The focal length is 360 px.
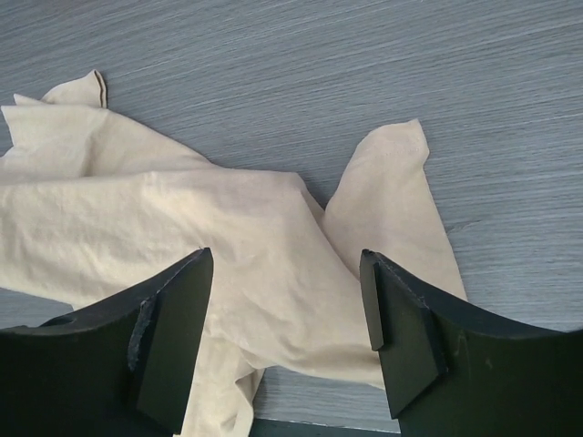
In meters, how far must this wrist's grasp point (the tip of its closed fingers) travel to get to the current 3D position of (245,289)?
0.121

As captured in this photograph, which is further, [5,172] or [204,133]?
[5,172]

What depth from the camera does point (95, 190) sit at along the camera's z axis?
11.34 inches

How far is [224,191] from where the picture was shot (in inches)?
10.69

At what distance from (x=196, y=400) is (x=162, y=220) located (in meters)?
0.158

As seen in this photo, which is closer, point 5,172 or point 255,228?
point 255,228

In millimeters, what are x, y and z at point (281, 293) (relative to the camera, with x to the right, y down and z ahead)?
(-9, 54, 254)

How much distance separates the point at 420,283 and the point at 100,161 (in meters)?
0.353

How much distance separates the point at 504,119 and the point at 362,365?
0.200 meters

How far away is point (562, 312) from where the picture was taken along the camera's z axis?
23.2 centimetres

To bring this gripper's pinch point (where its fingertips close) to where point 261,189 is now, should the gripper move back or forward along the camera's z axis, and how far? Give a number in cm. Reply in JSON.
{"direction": "forward", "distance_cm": 11.8}

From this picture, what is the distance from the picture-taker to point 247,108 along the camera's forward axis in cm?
31.9

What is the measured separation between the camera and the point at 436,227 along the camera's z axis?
0.261m

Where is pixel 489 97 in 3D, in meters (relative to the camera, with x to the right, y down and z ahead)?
(0.142, -0.087, 0.256)

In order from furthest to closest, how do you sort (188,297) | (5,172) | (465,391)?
1. (5,172)
2. (188,297)
3. (465,391)

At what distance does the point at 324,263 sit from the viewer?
0.246m

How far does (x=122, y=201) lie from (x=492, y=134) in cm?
28.8

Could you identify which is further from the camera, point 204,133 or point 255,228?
point 204,133

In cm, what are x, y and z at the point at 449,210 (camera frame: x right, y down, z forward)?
(11.4, -0.5, 25.9)

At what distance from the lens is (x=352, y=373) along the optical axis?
0.799 feet

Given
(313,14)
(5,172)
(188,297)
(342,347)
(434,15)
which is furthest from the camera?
(5,172)

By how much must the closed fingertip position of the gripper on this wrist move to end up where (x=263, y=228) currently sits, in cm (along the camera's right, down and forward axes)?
(-1.8, -1.1, 10.8)

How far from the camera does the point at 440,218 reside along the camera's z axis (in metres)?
0.261

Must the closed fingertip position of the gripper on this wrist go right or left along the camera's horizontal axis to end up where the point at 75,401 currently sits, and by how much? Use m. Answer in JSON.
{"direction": "left", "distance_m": 0.035}

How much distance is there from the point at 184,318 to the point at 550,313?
9.49 inches

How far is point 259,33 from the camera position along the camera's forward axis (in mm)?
321

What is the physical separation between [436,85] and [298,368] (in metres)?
0.232
